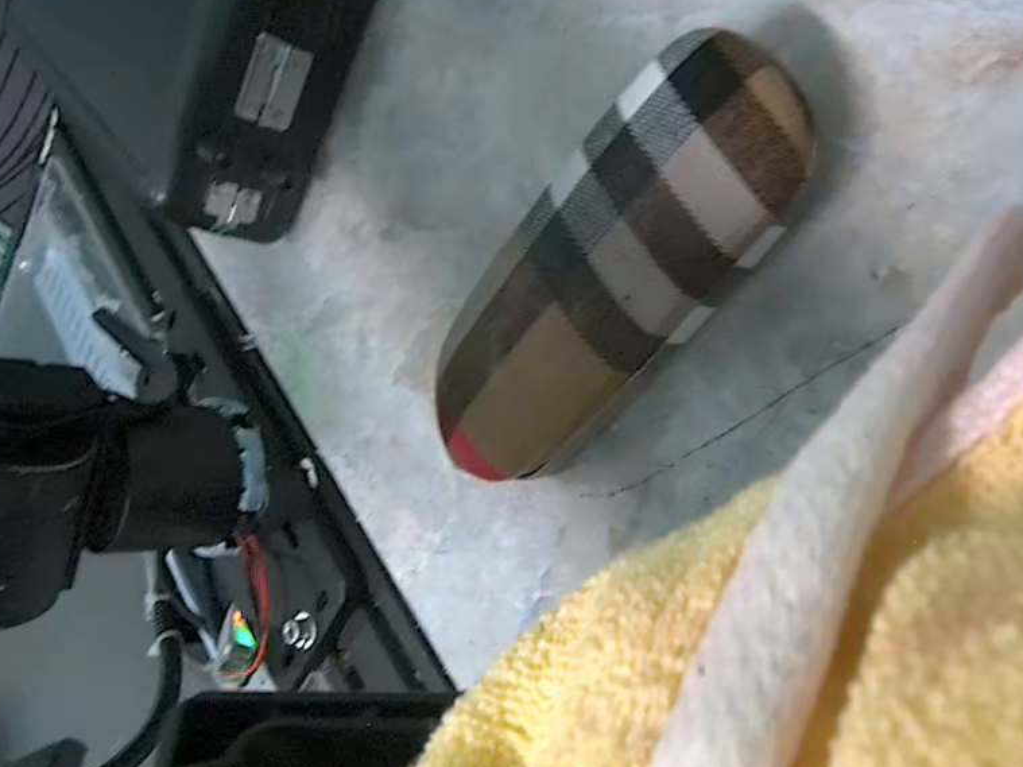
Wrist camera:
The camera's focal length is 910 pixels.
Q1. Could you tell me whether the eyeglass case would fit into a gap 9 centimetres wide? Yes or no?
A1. yes

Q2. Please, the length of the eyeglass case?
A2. The actual length of the eyeglass case is close to 16.2 centimetres.

